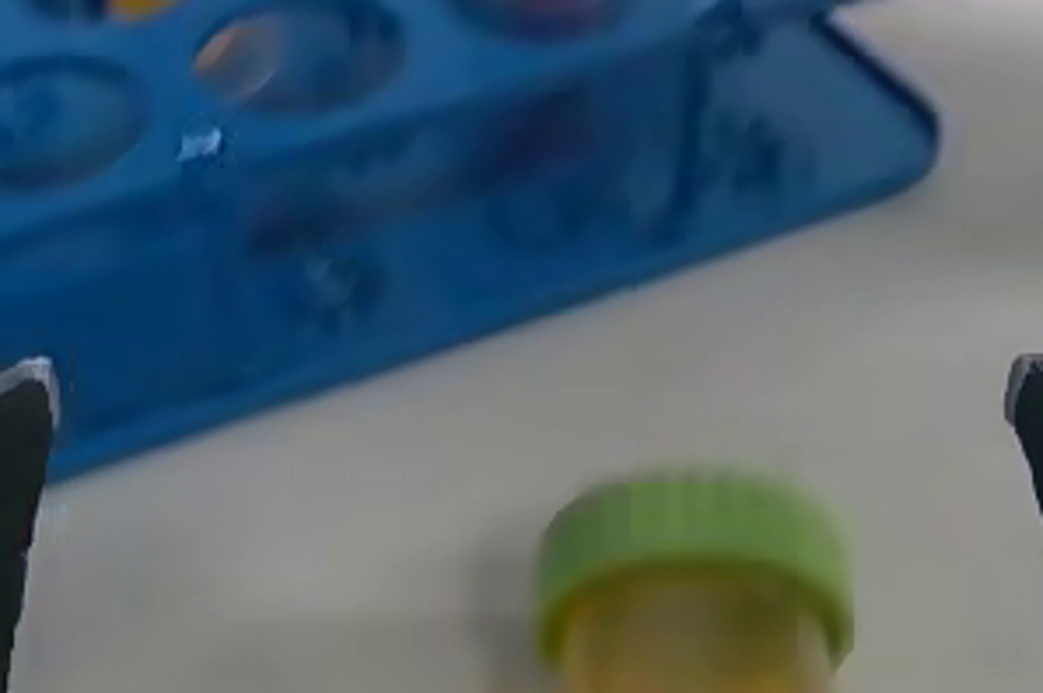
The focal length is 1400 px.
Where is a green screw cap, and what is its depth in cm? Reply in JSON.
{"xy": [673, 523], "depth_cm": 14.6}
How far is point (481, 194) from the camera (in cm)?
22.6
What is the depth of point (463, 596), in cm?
17.7
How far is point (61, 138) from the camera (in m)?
0.223
